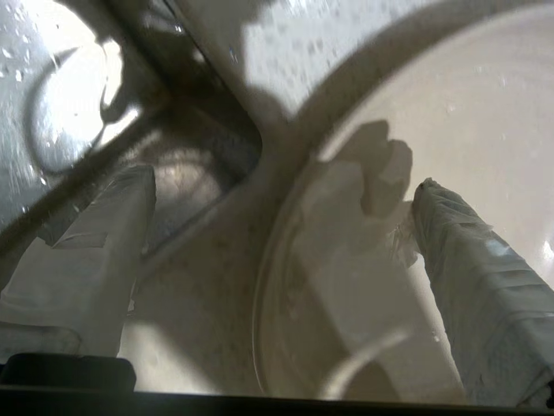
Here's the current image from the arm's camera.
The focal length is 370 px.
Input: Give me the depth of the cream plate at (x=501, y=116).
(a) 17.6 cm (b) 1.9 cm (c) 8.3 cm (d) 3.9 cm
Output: a
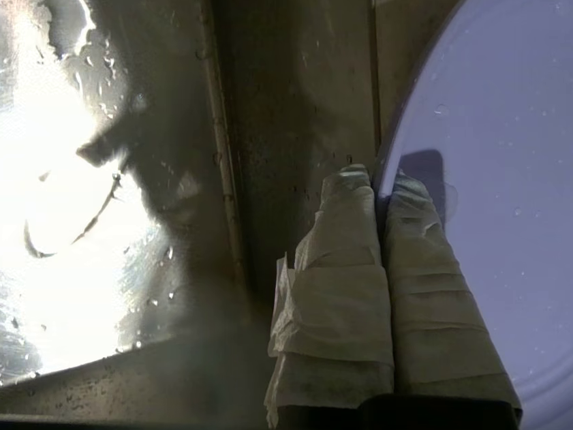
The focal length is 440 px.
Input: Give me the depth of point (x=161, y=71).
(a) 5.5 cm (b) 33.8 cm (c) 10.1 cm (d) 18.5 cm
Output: b
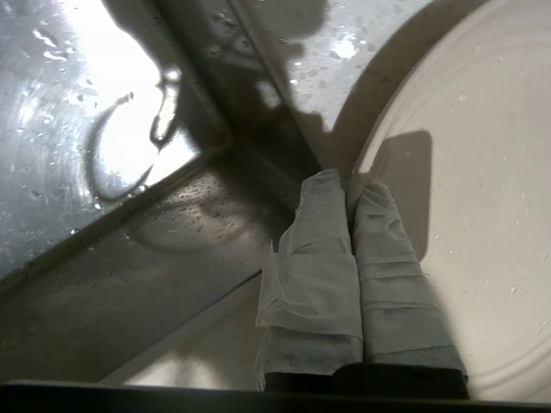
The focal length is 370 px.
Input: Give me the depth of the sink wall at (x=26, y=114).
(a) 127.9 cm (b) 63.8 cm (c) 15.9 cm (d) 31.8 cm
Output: d
